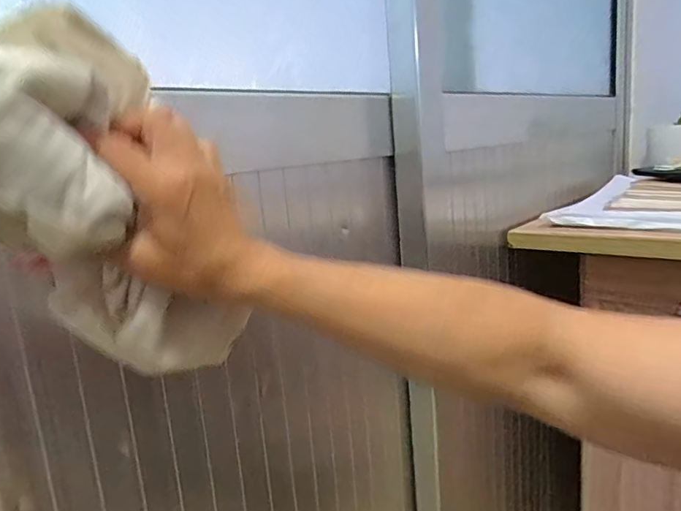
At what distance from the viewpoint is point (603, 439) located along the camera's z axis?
27.2 cm

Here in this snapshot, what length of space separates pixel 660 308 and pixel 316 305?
0.53 meters

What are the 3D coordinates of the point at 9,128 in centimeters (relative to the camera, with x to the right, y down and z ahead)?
(-15.1, -5.8, 21.0)

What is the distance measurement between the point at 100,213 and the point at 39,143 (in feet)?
0.14

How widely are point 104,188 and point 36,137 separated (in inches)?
1.64

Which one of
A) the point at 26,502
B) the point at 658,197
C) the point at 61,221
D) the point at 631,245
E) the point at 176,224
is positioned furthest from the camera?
the point at 658,197

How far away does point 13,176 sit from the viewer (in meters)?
0.22

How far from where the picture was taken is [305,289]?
297 mm

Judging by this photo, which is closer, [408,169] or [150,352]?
[150,352]

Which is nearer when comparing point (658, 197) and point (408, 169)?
point (408, 169)

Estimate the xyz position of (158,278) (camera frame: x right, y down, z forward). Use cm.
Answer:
(-10.8, 1.3, 28.1)

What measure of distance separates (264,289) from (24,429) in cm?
17.6

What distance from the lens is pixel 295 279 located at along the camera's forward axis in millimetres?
297

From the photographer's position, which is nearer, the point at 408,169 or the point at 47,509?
the point at 47,509

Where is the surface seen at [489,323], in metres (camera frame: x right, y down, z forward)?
(0.085, 0.039, 0.288)

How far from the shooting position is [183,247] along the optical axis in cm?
27.5

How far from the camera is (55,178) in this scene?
22.6cm

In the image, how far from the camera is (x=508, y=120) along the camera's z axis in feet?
2.12

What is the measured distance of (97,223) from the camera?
0.809ft

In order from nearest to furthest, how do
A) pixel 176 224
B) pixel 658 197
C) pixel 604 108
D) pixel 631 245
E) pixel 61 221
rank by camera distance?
pixel 61 221 → pixel 176 224 → pixel 631 245 → pixel 658 197 → pixel 604 108

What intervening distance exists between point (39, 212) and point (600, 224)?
635mm

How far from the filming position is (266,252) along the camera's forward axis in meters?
0.30

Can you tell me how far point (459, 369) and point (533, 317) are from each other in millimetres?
52
